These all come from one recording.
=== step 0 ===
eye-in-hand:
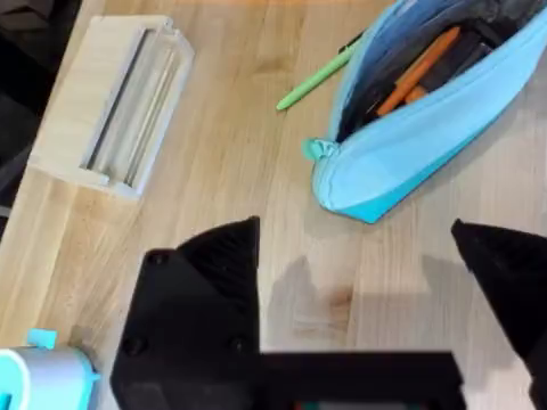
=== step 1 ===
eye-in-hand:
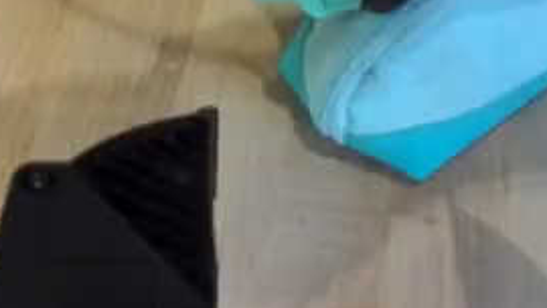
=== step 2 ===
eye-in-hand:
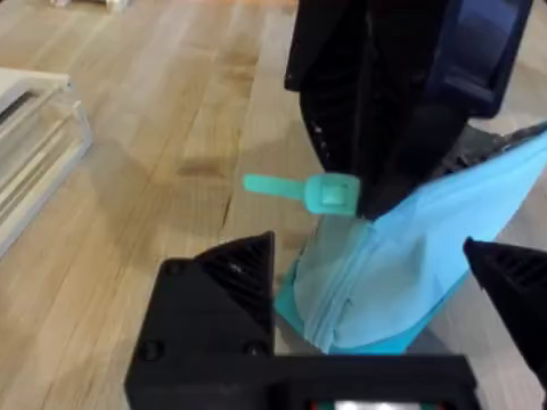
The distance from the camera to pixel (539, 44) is 52.4 centimeters.
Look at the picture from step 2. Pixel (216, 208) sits 31.7 centimeters from the camera.
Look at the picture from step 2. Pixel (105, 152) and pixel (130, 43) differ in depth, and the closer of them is pixel (105, 152).
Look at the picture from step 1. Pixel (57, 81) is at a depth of 30.2 centimeters.
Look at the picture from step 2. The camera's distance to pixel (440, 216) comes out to 20.4 centimeters.
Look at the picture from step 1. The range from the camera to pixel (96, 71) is 30.6 centimeters.
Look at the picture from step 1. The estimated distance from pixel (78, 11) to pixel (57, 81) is 3.7 centimeters.
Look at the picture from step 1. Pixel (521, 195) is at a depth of 29.5 centimeters.
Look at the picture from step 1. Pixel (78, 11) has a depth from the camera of 31.8 centimeters.
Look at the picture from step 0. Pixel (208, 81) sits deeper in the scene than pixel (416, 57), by 9.3 centimeters.
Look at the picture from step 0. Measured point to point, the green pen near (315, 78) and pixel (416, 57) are 9.5 centimeters apart.
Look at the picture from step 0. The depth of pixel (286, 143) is 41.5 centimeters.
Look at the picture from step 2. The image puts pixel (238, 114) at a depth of 39.5 centimeters.
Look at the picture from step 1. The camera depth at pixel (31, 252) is 13.5 centimeters.
